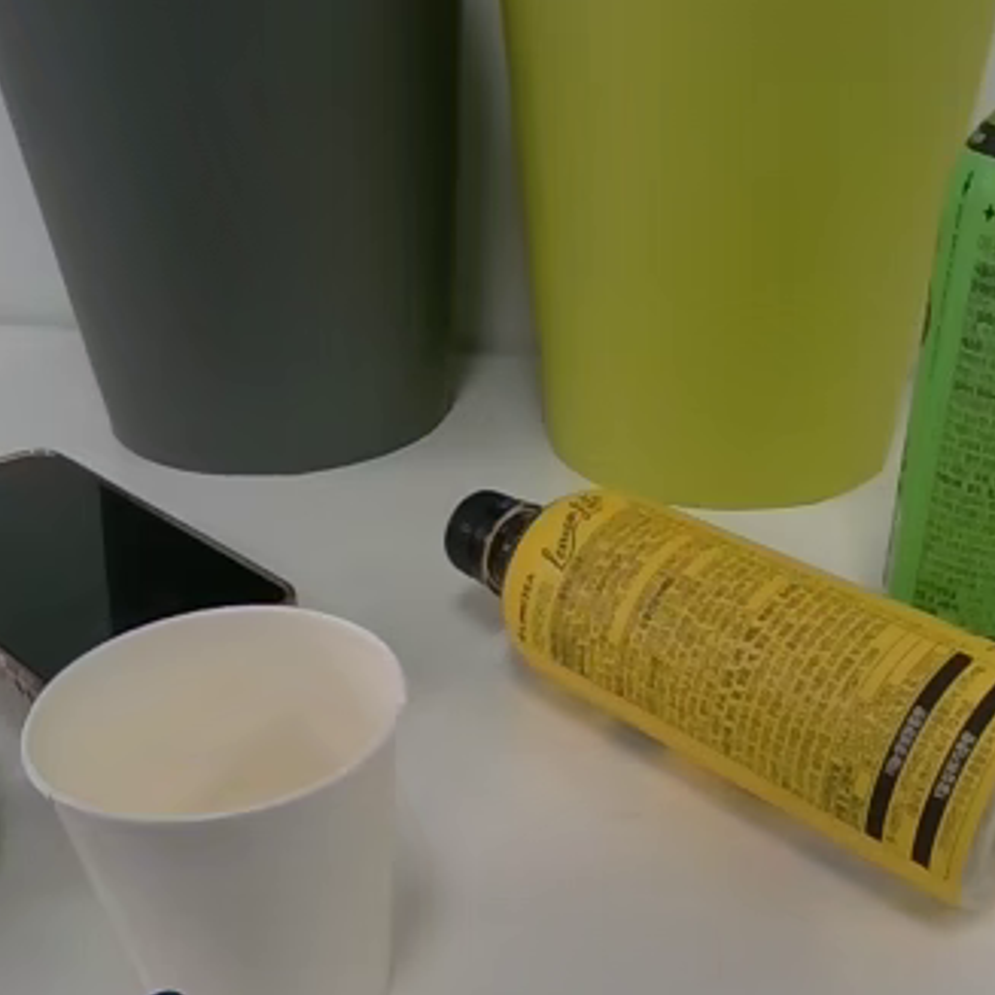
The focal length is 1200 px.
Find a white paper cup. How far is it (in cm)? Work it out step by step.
Position in the image: (232, 865)
Edge pixels: (108, 915), (394, 749)
Size in the image = sqrt((394 - 108)^2 + (915 - 749)^2) = 331 px
Real size: about 6.5 cm
Distance = focal length * real size / size in the image = 1200 * 6.5 / 331 = 23.6 cm
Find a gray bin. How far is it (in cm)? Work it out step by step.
Position in the image: (232, 153)
Edge pixels: (22, 153), (457, 153)
Size in the image = 457 - 22 = 435 px
Real size: about 16.7 cm
Distance = focal length * real size / size in the image = 1200 * 16.7 / 435 = 46.1 cm
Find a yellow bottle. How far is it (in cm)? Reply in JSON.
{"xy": [777, 686], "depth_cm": 29.6}
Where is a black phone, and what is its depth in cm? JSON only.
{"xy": [62, 561], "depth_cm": 37.7}
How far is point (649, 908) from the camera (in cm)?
30.8
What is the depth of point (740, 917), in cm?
30.6
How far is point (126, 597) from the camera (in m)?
0.36
